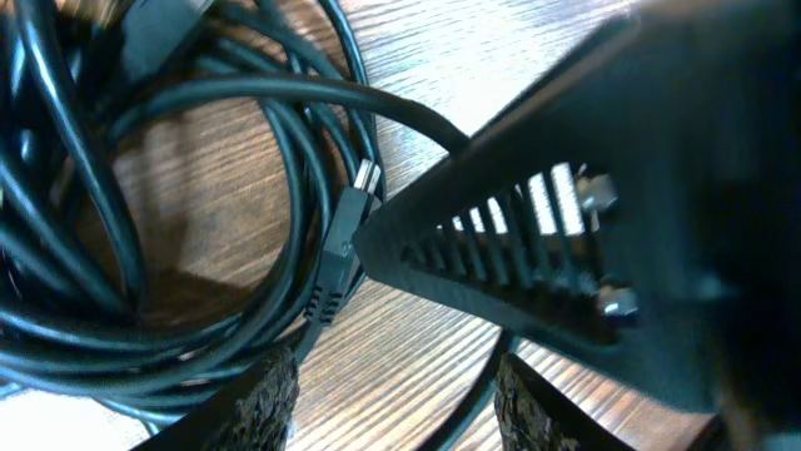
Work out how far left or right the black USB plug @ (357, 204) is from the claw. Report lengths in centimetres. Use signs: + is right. -1.2
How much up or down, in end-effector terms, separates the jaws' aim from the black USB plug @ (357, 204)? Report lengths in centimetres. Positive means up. 2.6
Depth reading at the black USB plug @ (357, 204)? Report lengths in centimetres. 11.7
